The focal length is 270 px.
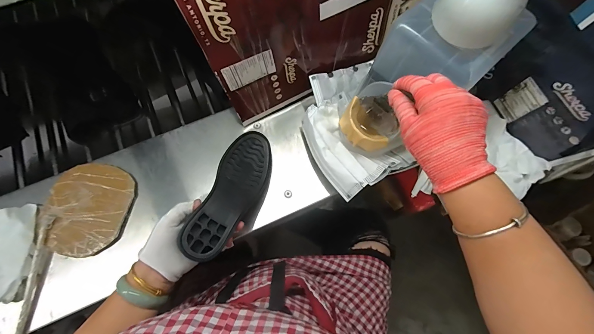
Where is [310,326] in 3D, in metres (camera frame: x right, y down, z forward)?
(0.015, 0.177, 0.295)

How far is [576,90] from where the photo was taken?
35.1 centimetres

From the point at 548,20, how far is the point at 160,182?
63.5 centimetres

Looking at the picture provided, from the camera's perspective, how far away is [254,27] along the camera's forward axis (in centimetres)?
35.5

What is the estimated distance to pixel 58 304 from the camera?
411 mm

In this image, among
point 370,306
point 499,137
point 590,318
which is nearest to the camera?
point 590,318

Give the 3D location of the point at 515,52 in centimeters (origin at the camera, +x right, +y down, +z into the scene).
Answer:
(32.9, -17.2, 40.1)

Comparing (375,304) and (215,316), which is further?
(375,304)

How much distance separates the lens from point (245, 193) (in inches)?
16.79

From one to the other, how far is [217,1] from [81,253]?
17.44 inches

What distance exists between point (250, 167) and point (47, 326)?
389 millimetres

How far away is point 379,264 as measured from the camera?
0.578 metres

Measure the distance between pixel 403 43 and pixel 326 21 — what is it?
0.120 metres

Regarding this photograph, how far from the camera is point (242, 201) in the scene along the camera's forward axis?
0.418 metres

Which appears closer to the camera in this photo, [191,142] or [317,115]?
[317,115]

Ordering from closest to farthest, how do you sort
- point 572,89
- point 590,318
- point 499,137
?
point 590,318, point 572,89, point 499,137

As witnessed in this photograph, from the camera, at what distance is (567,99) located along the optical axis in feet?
1.193

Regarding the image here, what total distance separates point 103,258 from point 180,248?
0.579 feet

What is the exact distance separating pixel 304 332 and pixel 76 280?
390mm

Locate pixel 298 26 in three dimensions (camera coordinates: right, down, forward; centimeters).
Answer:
(0.2, -20.3, 38.5)

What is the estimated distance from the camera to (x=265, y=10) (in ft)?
1.127

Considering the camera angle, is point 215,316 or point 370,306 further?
point 370,306

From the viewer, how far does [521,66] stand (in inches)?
15.86
